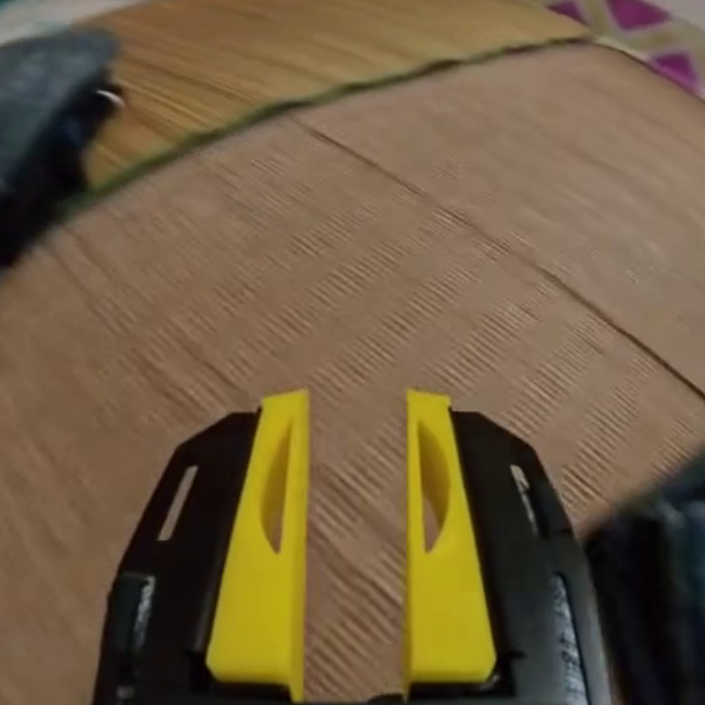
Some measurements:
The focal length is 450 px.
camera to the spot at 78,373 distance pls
About 35 cm.

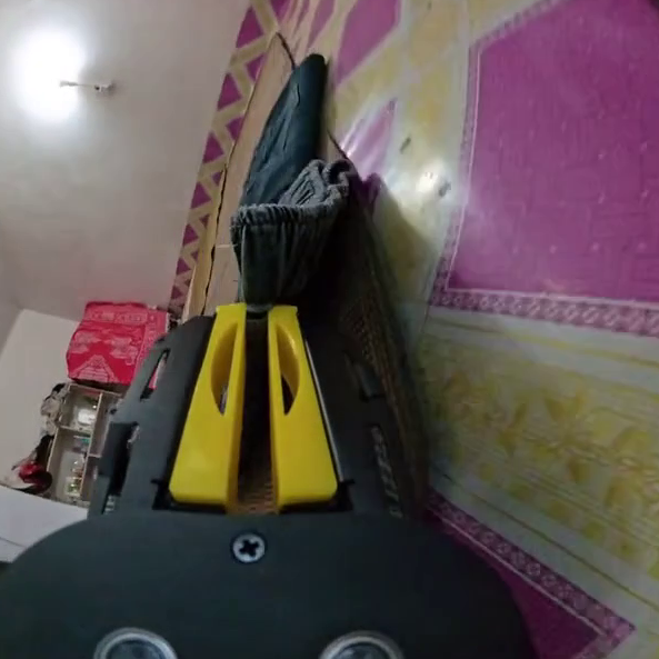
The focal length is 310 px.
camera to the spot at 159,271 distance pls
About 279 cm.

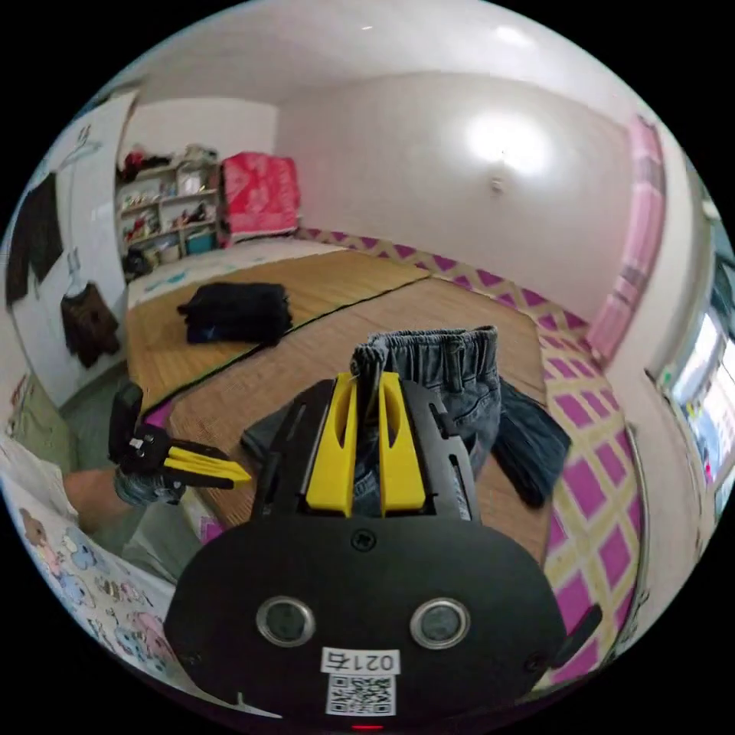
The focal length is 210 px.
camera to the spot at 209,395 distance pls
About 47 cm.

